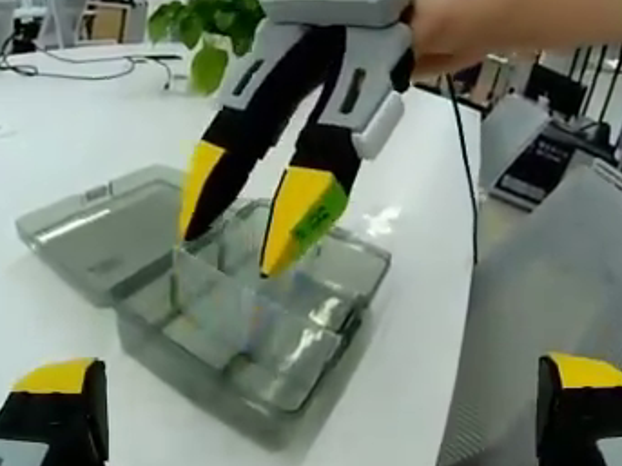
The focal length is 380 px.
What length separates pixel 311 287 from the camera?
30.2cm

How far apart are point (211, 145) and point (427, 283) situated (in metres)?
0.24

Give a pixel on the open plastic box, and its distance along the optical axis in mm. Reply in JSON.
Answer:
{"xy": [276, 350], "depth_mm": 222}

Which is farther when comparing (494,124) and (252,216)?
(494,124)

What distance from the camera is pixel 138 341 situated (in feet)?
0.63

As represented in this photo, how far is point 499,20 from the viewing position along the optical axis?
19.2cm

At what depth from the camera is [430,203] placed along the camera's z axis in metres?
0.51

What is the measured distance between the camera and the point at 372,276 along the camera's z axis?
0.28 metres

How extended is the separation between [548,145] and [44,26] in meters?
3.73

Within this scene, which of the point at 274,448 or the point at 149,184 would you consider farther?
the point at 149,184

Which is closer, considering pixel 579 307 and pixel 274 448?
pixel 274 448

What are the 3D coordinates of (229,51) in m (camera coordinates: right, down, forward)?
(-0.151, -0.328, 0.631)

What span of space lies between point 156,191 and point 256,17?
448 mm

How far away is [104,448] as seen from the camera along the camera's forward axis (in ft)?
0.25

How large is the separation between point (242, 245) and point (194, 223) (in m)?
0.12

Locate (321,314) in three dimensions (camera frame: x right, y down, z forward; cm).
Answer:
(0.8, 6.0, 27.9)

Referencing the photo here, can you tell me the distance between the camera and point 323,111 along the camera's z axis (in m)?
0.16

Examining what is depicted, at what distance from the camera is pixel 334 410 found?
210 millimetres
